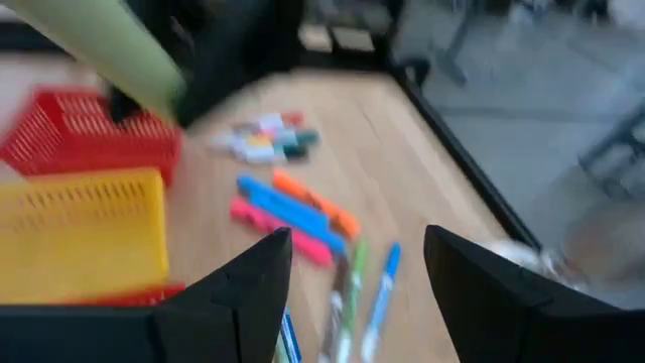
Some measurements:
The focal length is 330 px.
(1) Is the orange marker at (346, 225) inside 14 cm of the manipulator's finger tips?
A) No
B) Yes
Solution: A
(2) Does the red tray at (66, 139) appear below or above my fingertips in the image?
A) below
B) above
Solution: B
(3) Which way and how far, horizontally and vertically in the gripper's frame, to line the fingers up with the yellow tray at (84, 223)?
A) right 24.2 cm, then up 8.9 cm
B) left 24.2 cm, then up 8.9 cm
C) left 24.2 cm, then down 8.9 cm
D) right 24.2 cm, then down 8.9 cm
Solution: C
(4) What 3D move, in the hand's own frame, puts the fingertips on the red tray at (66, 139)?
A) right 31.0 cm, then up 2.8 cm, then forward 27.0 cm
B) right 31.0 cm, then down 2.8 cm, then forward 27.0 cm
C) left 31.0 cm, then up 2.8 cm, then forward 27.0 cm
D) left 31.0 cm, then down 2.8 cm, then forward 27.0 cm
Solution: D
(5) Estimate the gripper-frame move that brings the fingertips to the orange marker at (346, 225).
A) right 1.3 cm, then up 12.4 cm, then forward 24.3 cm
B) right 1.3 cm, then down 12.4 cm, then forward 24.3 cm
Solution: B
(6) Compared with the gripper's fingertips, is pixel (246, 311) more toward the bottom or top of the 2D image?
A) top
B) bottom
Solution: B
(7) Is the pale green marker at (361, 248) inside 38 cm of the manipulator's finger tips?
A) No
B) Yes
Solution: B
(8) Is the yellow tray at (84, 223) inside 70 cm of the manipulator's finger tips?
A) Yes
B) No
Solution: A
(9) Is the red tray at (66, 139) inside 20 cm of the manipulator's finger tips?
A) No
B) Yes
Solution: A
